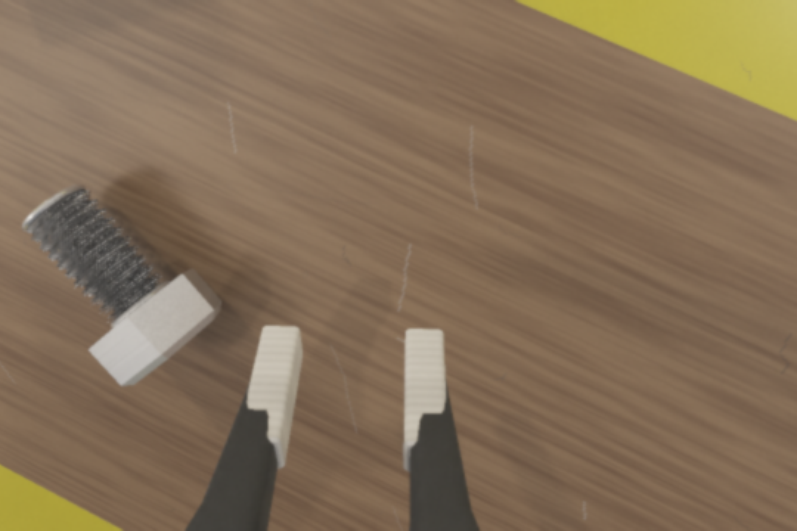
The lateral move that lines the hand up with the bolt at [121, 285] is 64 millimetres to the left.
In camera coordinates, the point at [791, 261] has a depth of 149 millimetres.
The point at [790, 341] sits 102 millimetres from the gripper's fingertips.
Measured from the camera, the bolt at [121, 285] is 178 millimetres away.
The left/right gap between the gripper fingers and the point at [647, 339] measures 71 millimetres to the right.
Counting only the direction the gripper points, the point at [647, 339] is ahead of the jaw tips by 19 millimetres.
